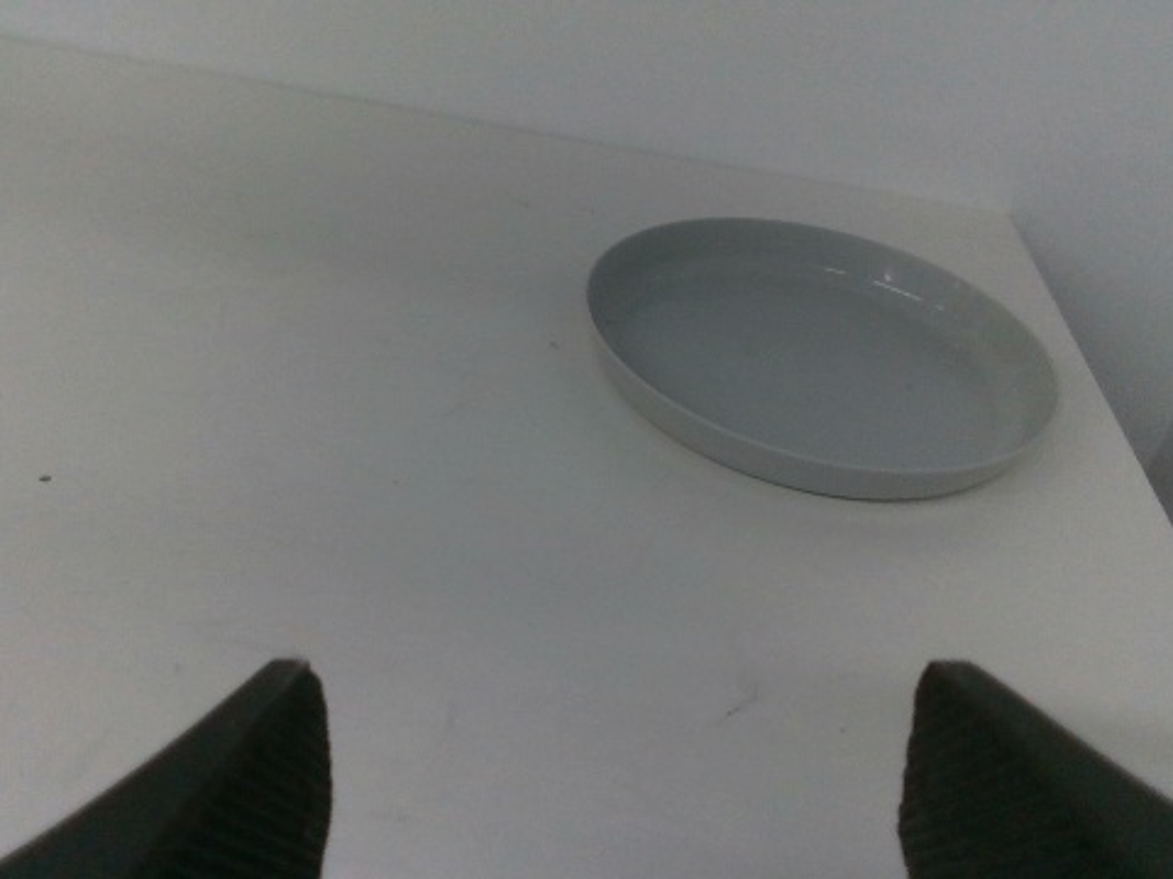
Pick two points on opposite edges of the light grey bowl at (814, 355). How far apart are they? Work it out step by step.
Real size: about 18.0 cm
Edges: (589, 303), (1049, 418)
Size in the image = sqrt((1049 - 589)^2 + (418 - 303)^2) = 474 px
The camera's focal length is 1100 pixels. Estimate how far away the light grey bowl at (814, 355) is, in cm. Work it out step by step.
Distance from the camera = focal length * real size / size in the image = 1100 * 18.0 / 474 = 41.8 cm
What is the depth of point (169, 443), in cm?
35.1
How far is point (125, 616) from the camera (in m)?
0.291
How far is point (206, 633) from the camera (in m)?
0.290
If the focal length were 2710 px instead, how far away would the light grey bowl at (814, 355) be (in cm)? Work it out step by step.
Distance from the camera = focal length * real size / size in the image = 2710 * 18.0 / 474 = 102.9 cm
